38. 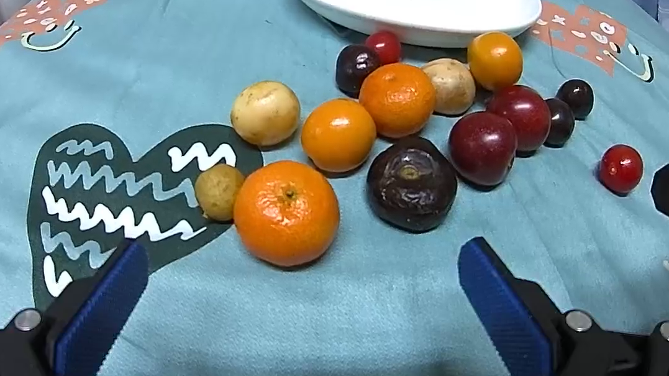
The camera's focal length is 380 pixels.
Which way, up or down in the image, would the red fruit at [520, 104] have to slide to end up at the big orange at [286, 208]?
down
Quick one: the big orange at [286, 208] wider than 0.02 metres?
Yes
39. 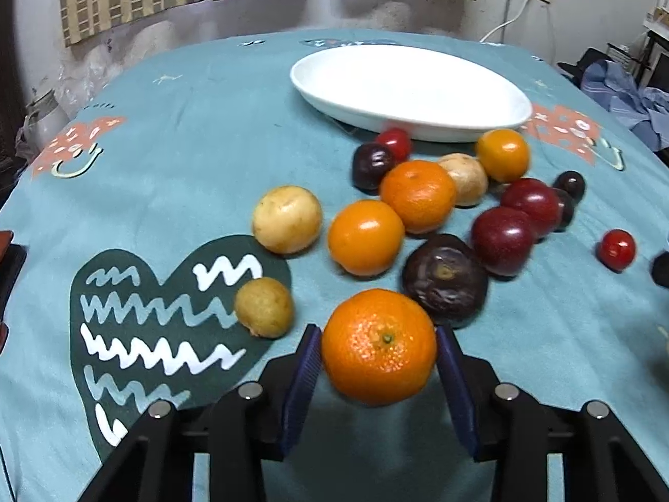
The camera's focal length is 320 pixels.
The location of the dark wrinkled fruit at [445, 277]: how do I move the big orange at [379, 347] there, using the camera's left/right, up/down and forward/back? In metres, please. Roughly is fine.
0.03 to the right; 0.02 up; 0.04 forward
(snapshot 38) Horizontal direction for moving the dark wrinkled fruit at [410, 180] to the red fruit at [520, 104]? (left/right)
right
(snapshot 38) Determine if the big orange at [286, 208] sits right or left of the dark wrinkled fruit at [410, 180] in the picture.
left
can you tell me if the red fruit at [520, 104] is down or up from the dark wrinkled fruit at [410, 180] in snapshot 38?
up
